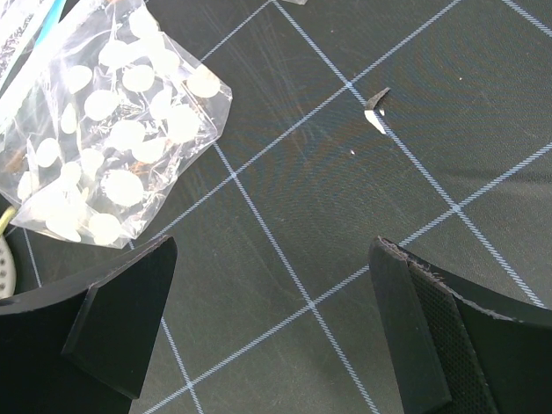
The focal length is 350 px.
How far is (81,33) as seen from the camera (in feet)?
1.139

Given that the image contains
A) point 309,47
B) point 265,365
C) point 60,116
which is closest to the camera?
point 265,365

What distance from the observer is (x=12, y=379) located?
6.2 cm

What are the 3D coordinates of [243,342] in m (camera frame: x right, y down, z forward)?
(-0.022, 0.089, 0.227)

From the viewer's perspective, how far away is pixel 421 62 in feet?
0.733

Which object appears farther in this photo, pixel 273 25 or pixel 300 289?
pixel 273 25

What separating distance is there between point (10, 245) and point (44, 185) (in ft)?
0.227

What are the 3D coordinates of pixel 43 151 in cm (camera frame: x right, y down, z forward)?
(-23.1, -5.5, 33.9)

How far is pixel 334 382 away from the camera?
20.2 centimetres

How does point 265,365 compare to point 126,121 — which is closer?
point 265,365

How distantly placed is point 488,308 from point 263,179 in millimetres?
183

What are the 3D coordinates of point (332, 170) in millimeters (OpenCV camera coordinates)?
(38, -24, 230)

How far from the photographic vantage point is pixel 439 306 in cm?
8.7

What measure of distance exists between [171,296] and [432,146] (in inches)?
8.12

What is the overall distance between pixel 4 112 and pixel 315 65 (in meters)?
0.348

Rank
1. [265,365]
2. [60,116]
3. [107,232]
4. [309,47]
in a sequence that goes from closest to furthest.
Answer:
[265,365] < [309,47] < [107,232] < [60,116]

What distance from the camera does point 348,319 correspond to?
0.206 metres

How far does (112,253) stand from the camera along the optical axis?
284mm

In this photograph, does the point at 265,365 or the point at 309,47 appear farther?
the point at 309,47

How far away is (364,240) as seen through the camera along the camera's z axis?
0.213 metres

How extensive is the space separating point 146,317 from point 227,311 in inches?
4.87

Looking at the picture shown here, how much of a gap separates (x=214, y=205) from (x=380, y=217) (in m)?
0.119

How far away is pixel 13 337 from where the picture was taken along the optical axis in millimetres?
59
